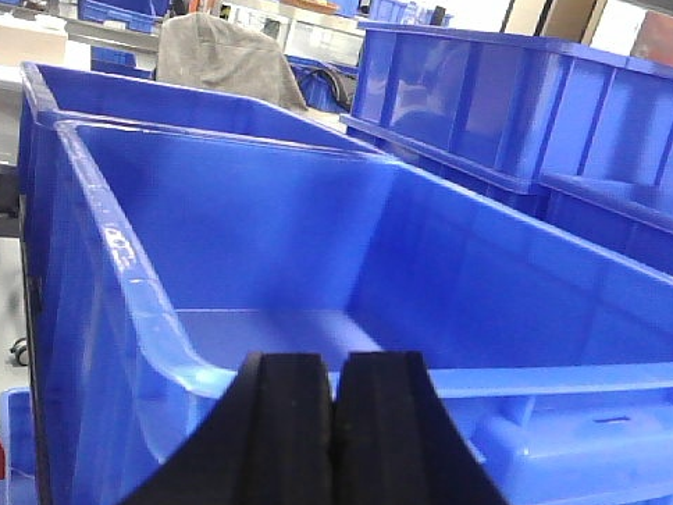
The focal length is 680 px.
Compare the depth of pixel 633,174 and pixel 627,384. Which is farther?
pixel 633,174
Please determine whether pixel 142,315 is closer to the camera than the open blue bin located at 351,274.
yes
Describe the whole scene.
A large, empty blue plastic bin fills most of the view, with dark gripper fingers in front of it. More blue bins stand behind it and to the right, and a grey cloth is draped in the background.
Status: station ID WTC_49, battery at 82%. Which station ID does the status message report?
The station ID is WTC_49.
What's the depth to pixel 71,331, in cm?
38.7 cm
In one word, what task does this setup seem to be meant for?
Picking
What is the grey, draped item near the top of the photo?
It looks like a piece of grey cloth or fabric.
